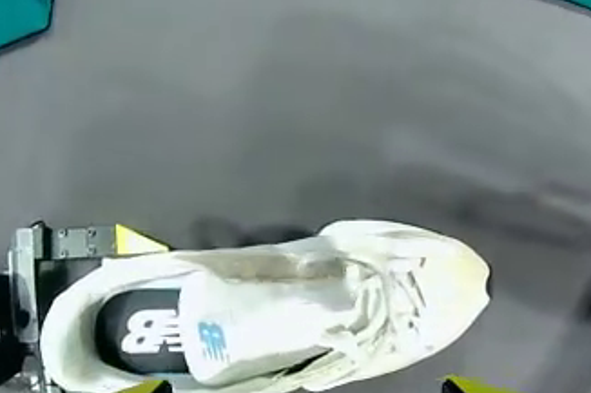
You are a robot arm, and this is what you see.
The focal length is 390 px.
how long is the thing, the pale tongue at <242, 346>
a: 19 millimeters b: 39 millimeters c: 83 millimeters d: 173 millimeters
c
whats closer to the camera the pale tongue at <242, 346> or the dark insole at <133, 328>
a: the dark insole b: the pale tongue
b
Estimate depth: the shoe at <300, 305>.
a: 362 millimeters b: 64 millimeters c: 114 millimeters d: 203 millimeters
d
